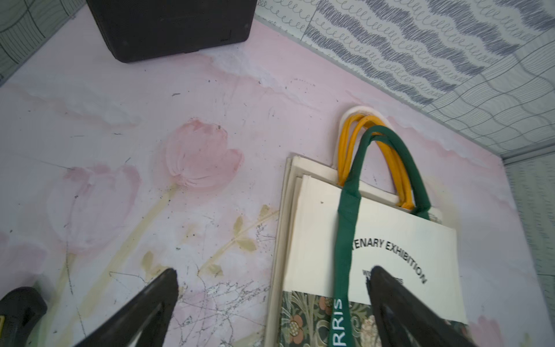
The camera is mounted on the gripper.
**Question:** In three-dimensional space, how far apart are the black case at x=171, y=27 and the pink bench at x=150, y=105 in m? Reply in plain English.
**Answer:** The black case at x=171, y=27 and the pink bench at x=150, y=105 sit about 0.110 m from each other.

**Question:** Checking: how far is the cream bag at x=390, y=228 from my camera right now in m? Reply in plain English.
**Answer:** From where the picture was taken, the cream bag at x=390, y=228 is about 0.335 m away.

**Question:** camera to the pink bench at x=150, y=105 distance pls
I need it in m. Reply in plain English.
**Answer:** From where the picture was taken, the pink bench at x=150, y=105 is about 0.292 m away.

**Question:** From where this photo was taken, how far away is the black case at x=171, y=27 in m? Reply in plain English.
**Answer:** The z-distance from the camera to the black case at x=171, y=27 is 0.281 m.

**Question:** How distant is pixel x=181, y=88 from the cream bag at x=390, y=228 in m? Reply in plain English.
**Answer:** From the cream bag at x=390, y=228 to pixel x=181, y=88 it is 0.414 m.

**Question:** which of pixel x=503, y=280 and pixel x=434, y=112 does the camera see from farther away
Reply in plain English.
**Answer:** Seen from the camera, of pixel x=503, y=280 and pixel x=434, y=112 the further one is pixel x=434, y=112.

